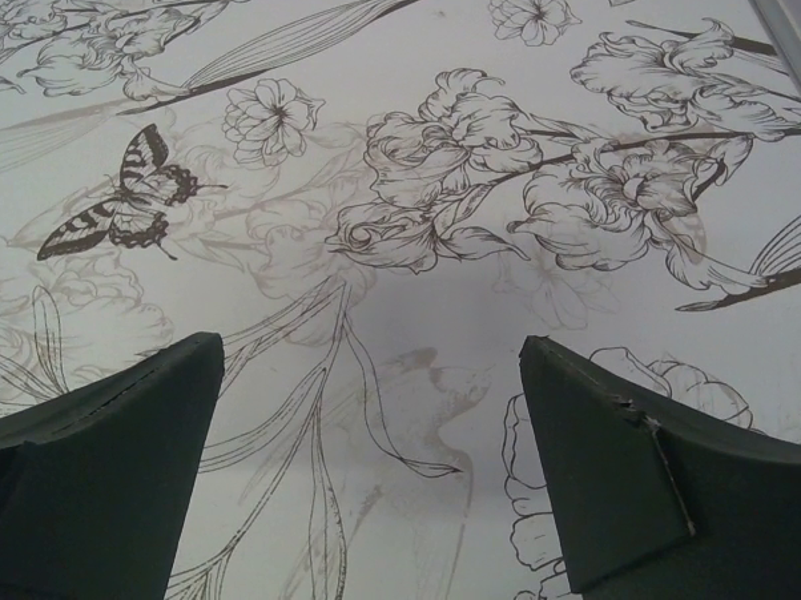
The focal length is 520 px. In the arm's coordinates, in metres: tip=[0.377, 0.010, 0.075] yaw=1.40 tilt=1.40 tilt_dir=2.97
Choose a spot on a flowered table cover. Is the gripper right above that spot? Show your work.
Flowered table cover: pixel (370, 170)
Spot straight below the gripper: (365, 415)
Gap right in the picture: about 0.001 m
Gap up in the picture: about 0.124 m
Picture right, in the arm's axes = (cos(yaw), sin(yaw)) = (cos(1.40), sin(1.40)) = (0.170, 0.985)
Picture up, in the arm's axes = (-sin(yaw), cos(yaw)) = (-0.985, 0.170)
Move = gap right * picture right + gap up * picture up = 0.001 * (0.170, 0.985) + 0.124 * (-0.985, 0.170) = (-0.122, 0.022) m
Goal = tip + move = (0.377, 0.010) + (-0.122, 0.022) = (0.255, 0.032) m
Distance to move = sqrt((-0.122)^2 + 0.022^2) = 0.124 m
Lined up (within 0.02 m)? 0.124 >= 0.02, so no
